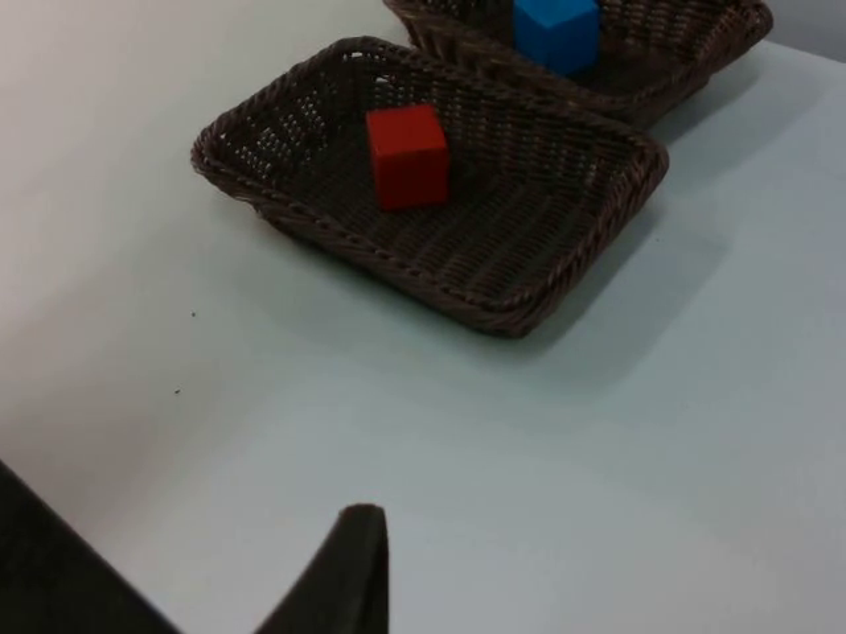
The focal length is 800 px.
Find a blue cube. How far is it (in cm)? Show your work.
Position in the image: (555, 29)
Endpoints: (513, 38), (598, 38)
Span in pixels = 598 - 513 = 85 px
True span ≈ 6.8 cm
Depth = focal length · true span / span in pixels = 800 · 6.8 / 85 = 64.0 cm
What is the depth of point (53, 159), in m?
0.670
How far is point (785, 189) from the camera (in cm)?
58.1
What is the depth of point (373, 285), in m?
0.548
